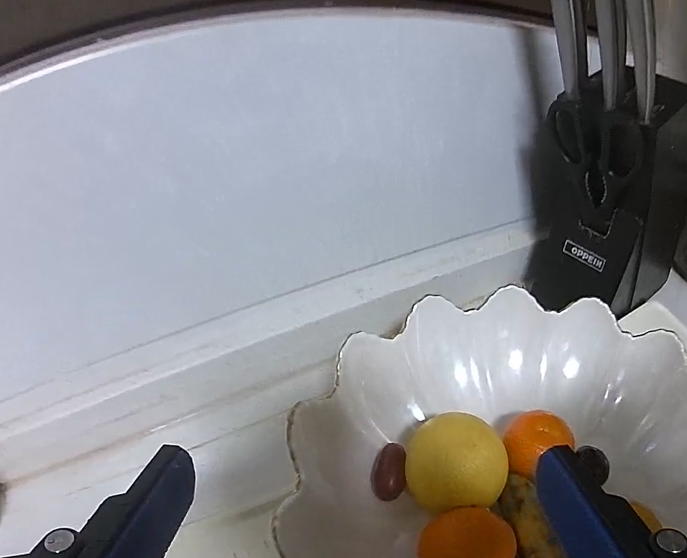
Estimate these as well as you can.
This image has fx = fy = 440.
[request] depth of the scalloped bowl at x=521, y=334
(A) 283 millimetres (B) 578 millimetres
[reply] A
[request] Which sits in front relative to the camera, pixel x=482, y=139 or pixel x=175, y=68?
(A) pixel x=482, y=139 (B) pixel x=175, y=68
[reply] B
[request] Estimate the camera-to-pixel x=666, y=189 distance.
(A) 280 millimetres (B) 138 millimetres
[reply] A
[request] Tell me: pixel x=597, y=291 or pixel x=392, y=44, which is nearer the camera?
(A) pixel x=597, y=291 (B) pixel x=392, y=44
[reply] B
